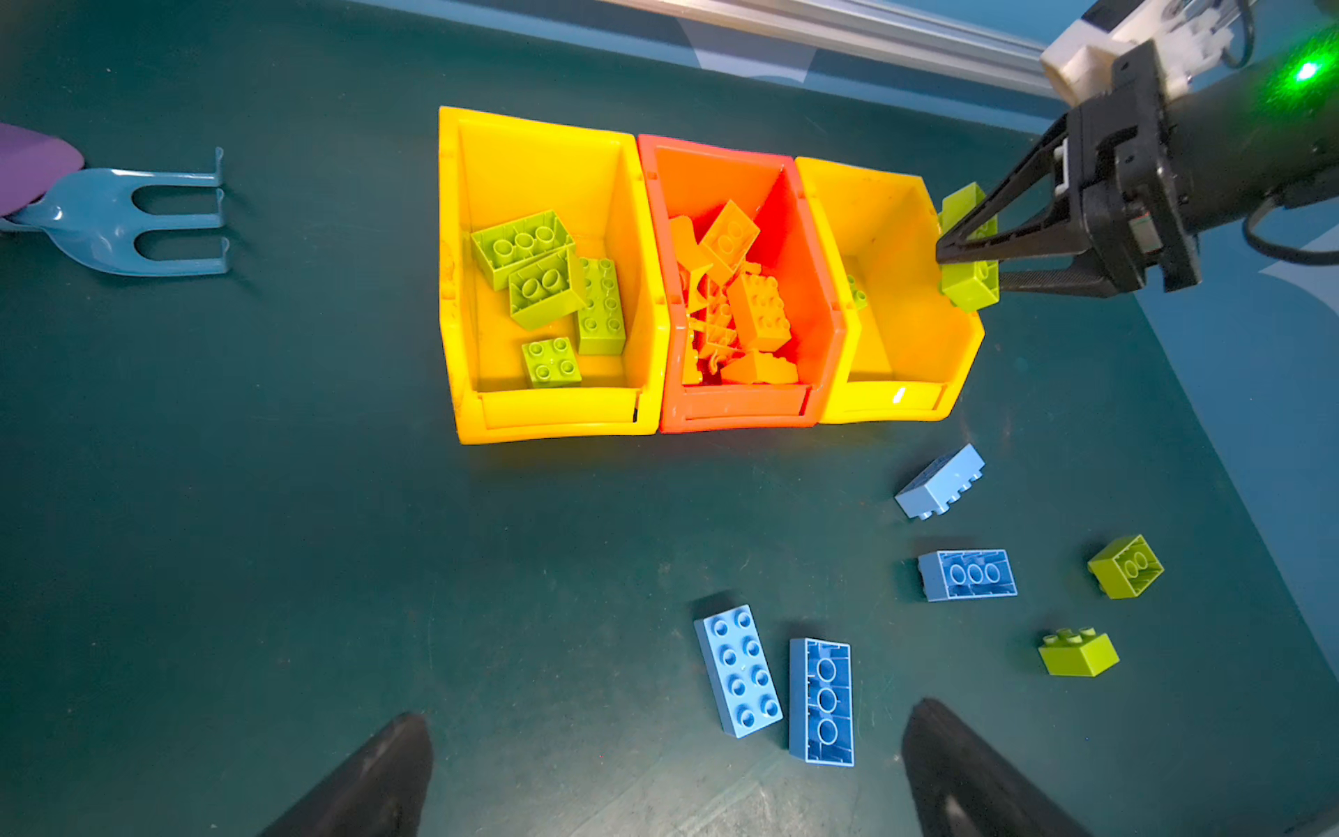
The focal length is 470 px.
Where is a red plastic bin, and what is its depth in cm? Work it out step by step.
Position in the image: (694, 176)
Opposite edges: (734, 150), (756, 426)
Apparent span = √((756 − 734)² + (426 − 150)²) = 277 px
True span ≈ 17.9 cm
Depth = focal length × true span / apparent span = 470 × 17.9 / 277 = 30.4 cm
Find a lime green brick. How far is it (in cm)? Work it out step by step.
Position in the image: (602, 335)
Opposite edges: (601, 259), (601, 354)
Apparent span = 354 − 259 = 95 px
True span ≈ 6.4 cm
Depth = focal length × true span / apparent span = 470 × 6.4 / 95 = 31.7 cm
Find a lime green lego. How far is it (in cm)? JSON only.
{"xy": [1127, 568], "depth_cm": 38.9}
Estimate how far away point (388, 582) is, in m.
0.26
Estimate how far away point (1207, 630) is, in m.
0.41
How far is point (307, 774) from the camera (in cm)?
22.4
